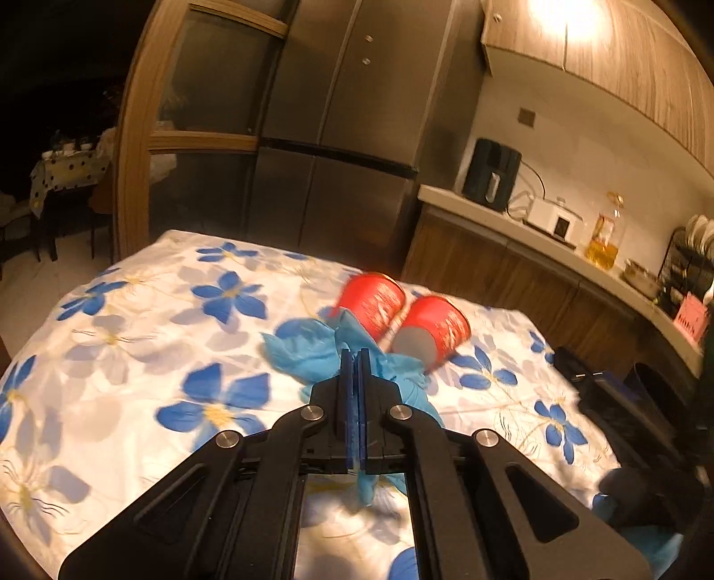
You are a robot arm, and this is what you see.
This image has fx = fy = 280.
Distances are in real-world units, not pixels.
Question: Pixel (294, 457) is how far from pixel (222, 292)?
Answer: 286 mm.

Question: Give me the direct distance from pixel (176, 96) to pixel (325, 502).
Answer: 1200 mm.

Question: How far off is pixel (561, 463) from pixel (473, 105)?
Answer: 1415 mm.

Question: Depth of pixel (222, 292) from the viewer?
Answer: 304 mm.

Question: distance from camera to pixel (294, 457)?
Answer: 60 mm.

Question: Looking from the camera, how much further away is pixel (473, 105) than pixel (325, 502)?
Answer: 885 mm.

